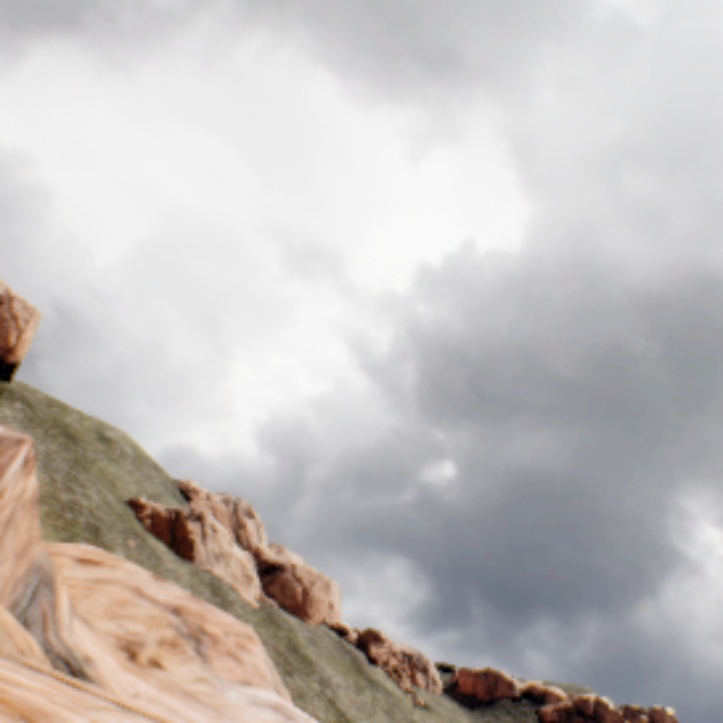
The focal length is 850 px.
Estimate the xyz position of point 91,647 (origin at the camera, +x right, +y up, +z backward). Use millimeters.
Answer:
(-5822, -6345, -19555)

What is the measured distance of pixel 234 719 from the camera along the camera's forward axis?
69.5ft

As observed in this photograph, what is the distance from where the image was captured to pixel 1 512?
13.1 metres

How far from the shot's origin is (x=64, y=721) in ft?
24.5

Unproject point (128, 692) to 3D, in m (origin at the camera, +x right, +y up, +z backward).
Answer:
(-4.94, -7.25, -19.25)

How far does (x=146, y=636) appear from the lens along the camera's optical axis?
78.1 ft

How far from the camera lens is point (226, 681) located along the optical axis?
23535mm

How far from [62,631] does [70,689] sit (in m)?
9.14

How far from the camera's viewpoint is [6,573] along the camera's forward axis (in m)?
14.2

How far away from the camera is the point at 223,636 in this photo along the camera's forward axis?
25811mm

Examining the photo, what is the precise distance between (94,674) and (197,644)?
7354mm

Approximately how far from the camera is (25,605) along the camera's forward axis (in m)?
15.0

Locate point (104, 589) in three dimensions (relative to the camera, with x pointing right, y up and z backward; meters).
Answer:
(-7.30, -6.67, -25.73)

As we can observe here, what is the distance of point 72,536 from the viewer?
254 ft
